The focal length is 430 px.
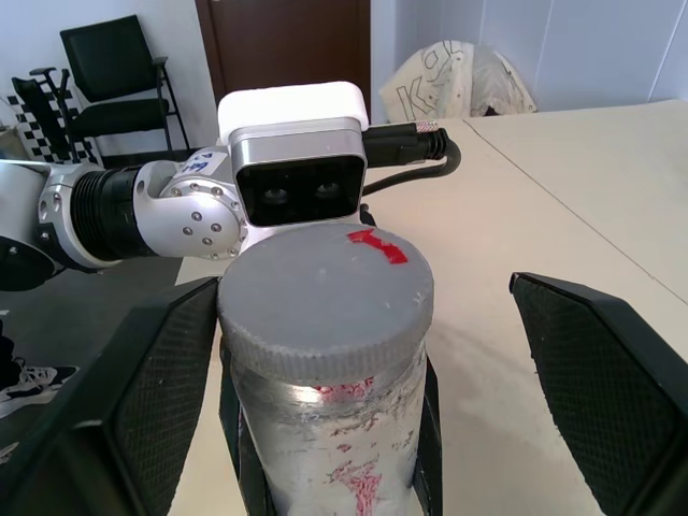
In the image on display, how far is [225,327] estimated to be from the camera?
8.7 centimetres

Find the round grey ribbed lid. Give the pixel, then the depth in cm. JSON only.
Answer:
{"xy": [325, 296], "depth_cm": 8.7}

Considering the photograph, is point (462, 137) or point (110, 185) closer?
point (110, 185)

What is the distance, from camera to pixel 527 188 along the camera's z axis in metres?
0.502

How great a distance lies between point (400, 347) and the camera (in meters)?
0.080

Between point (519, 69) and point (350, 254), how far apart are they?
1.361 metres

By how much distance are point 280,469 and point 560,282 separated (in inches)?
2.97

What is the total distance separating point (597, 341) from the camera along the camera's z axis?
0.232ft

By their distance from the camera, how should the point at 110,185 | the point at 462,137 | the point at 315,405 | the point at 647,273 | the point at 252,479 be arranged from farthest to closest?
1. the point at 462,137
2. the point at 647,273
3. the point at 110,185
4. the point at 252,479
5. the point at 315,405

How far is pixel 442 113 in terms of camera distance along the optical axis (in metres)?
1.399

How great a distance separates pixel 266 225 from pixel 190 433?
3.69 inches

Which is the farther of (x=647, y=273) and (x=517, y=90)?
(x=517, y=90)

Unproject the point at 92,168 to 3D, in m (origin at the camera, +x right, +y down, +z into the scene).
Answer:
(-0.151, -0.054, 0.259)

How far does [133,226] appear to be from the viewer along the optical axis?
239 mm

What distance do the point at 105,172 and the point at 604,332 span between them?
26.5cm

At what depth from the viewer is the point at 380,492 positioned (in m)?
0.104

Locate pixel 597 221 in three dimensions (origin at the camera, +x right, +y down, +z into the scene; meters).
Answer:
(0.265, -0.036, 0.434)

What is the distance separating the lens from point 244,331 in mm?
81
